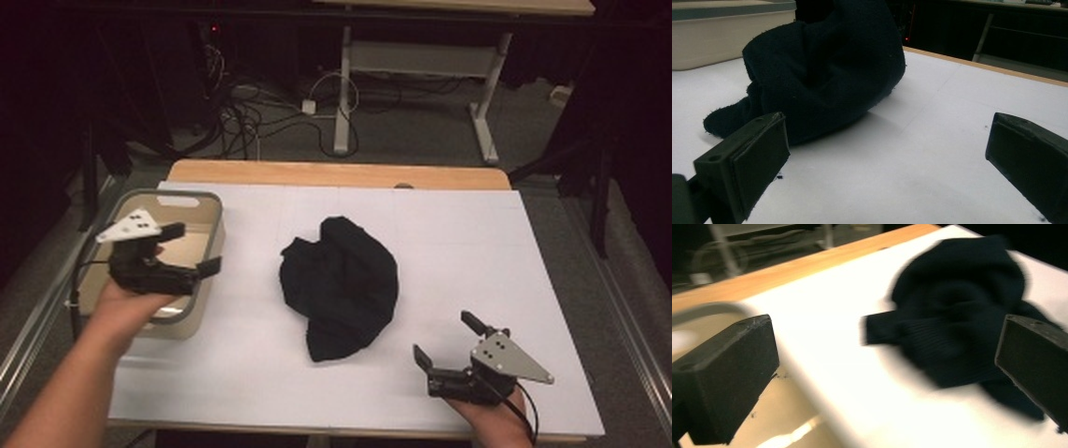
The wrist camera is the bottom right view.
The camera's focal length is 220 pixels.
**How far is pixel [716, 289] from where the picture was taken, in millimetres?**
392 millimetres

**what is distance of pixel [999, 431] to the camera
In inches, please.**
9.3 inches

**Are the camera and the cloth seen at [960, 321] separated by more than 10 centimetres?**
Yes

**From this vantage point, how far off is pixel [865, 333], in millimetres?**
317 millimetres

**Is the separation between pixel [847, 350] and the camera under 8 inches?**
No

